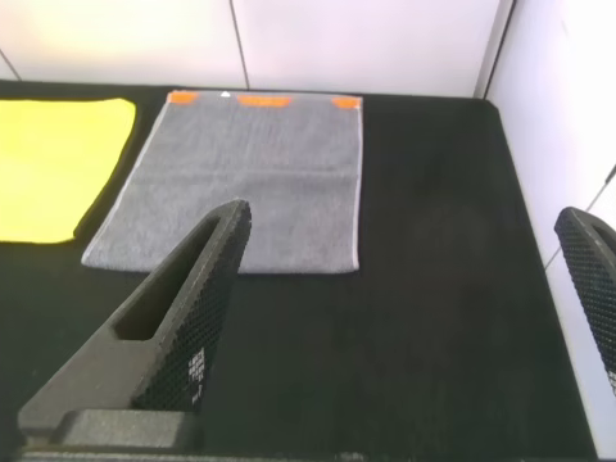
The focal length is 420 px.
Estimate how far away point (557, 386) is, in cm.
42.8
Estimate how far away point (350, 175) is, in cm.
61.1
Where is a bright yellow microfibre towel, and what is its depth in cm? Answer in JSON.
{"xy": [41, 146], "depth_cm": 62.0}
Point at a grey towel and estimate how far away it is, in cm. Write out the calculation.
Position in the image: (270, 154)
Edge pixels: (127, 180), (360, 184)
Size in pixels = √((360 − 127)² + (184 − 180)²) = 233 px
Physical size ≈ 32.7 cm
Depth = focal length × physical size / size in pixels = 420 × 32.7 / 233 = 58.9 cm
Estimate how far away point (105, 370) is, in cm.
7.1
